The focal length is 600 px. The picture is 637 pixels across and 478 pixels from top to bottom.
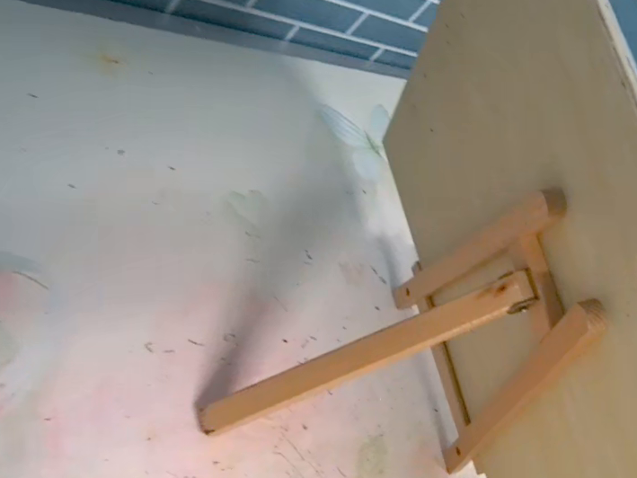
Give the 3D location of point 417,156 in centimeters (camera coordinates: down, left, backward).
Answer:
(-6.6, -8.9, -53.8)

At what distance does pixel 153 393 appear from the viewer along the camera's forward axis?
1.420ft

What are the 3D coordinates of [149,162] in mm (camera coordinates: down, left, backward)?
(-49, 112, -511)

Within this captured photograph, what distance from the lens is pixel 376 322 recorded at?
1.848 ft

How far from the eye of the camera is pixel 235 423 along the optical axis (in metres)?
0.420

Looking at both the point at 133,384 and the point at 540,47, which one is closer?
the point at 540,47

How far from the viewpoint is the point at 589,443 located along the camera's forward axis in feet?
1.113

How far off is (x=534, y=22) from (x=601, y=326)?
0.172m

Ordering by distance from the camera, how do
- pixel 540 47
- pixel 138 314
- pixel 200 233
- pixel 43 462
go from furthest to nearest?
pixel 200 233 > pixel 138 314 > pixel 43 462 > pixel 540 47

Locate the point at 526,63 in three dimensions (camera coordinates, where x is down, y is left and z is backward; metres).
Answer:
(-0.100, -0.126, -0.361)

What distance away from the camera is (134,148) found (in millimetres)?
509

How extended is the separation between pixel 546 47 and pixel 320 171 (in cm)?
30.0

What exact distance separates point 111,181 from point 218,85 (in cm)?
13.9

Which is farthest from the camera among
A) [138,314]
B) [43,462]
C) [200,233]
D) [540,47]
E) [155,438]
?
[200,233]

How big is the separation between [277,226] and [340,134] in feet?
0.467

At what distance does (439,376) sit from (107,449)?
0.292 metres

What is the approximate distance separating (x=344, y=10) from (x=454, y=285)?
1.080 ft

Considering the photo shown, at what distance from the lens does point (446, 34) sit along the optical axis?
17.94 inches

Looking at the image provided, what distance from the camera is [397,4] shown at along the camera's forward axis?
699 millimetres

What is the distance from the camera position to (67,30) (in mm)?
525

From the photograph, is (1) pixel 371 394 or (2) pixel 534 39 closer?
(2) pixel 534 39

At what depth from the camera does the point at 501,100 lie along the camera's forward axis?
1.294 feet

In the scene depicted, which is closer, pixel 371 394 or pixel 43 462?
pixel 43 462
